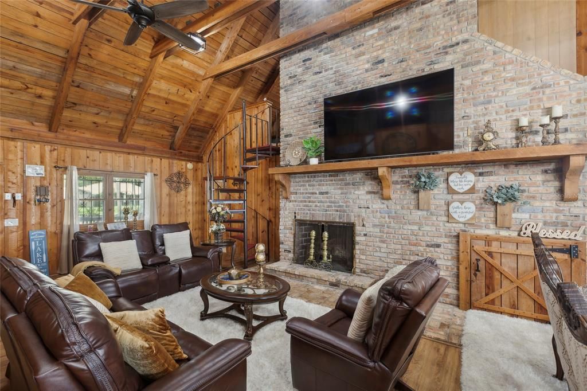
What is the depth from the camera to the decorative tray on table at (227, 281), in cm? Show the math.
Edge pixels: (216, 279), (250, 277)
True size parallel to the image plane ≈ 37.6 cm
Apparent size = √((250 - 216)² + (279 - 277)²) = 34 px
Focal length ≈ 270 px
Depth = focal length · true size / apparent size = 270 · 37.6 / 34 = 298.6 cm
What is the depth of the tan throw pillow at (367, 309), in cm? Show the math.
Edge pixels: (384, 277), (359, 341)
True size parallel to the image plane ≈ 41.0 cm
Apparent size = √((384 - 359)² + (341 - 277)²) = 69 px
Depth = focal length · true size / apparent size = 270 · 41.0 / 69 = 160.4 cm
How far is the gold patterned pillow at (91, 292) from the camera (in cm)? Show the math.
Edge pixels: (68, 283), (112, 305)
True size parallel to the image plane ≈ 36.6 cm
Apparent size = √((112 - 68)² + (305 - 283)²) = 49 px
Depth = focal length · true size / apparent size = 270 · 36.6 / 49 = 201.7 cm
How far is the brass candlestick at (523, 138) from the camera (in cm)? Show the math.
Edge pixels: (523, 126), (522, 147)
True size parallel to the image plane ≈ 22.4 cm
Apparent size = √((523 - 522)² + (147 - 126)²) = 21 px
Depth = focal length · true size / apparent size = 270 · 22.4 / 21 = 288.0 cm
